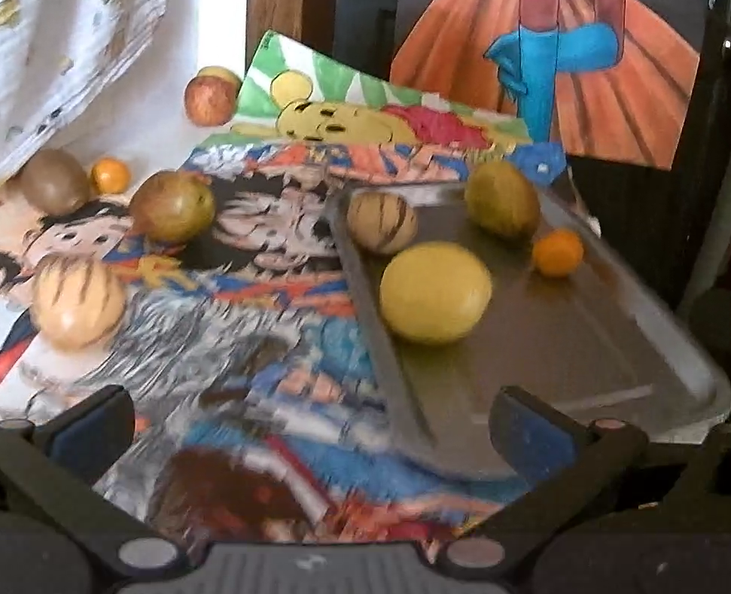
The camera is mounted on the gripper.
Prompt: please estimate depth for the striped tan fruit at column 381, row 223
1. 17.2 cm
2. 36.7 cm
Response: 2. 36.7 cm

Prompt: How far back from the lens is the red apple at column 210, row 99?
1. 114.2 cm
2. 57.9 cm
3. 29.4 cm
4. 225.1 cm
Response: 2. 57.9 cm

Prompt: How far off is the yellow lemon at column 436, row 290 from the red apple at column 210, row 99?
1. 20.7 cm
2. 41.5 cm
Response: 2. 41.5 cm

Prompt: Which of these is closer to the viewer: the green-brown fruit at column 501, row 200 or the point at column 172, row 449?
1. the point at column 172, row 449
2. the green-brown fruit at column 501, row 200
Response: 1. the point at column 172, row 449

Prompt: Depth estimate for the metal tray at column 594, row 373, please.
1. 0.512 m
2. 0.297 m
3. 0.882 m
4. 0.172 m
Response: 2. 0.297 m

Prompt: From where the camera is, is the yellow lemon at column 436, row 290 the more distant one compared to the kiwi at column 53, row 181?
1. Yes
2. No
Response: 2. No

